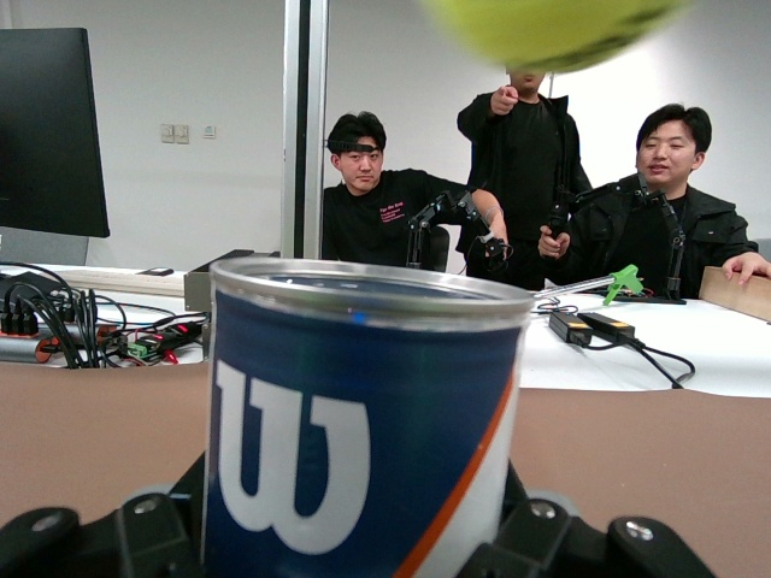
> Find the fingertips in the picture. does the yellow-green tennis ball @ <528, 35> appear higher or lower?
higher
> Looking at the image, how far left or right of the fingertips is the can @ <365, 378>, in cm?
0.6 to the right
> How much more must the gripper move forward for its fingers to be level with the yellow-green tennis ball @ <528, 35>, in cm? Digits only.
7.5
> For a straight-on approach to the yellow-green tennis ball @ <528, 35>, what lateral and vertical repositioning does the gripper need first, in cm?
7.7 to the right, 18.1 up
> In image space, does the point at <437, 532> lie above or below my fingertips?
below
